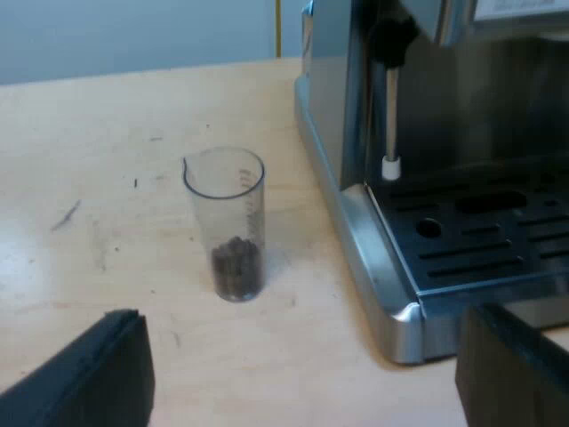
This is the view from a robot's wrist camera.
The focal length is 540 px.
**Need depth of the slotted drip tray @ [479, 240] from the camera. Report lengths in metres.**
roughly 0.375 m

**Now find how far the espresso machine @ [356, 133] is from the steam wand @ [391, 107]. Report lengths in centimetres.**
roughly 4.4 cm

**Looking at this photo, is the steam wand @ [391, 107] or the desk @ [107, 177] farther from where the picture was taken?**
the desk

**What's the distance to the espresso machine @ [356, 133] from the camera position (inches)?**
roughly 15.4 in

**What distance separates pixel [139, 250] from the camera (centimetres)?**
roughly 44.9 cm

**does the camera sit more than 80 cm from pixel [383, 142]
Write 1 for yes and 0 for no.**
0

